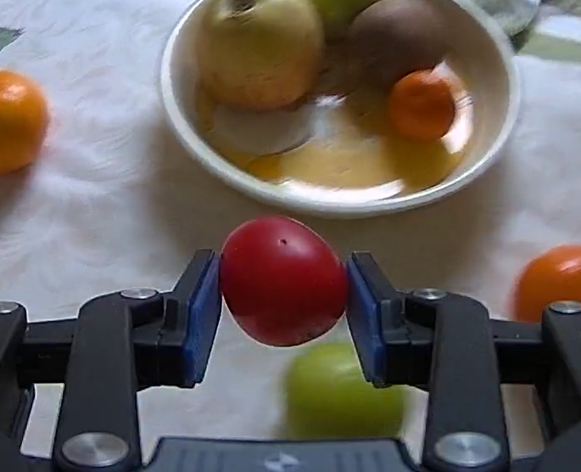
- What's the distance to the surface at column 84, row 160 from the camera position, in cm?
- About 33.3 cm from the camera.
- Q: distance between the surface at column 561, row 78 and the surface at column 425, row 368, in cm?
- Somewhere around 34.5 cm.
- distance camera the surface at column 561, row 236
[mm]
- I'd estimate 311 mm.
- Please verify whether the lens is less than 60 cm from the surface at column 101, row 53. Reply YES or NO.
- YES
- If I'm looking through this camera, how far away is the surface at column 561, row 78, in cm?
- I'd estimate 38.3 cm.
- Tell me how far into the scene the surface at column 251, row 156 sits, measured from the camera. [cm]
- Close to 33.1 cm.
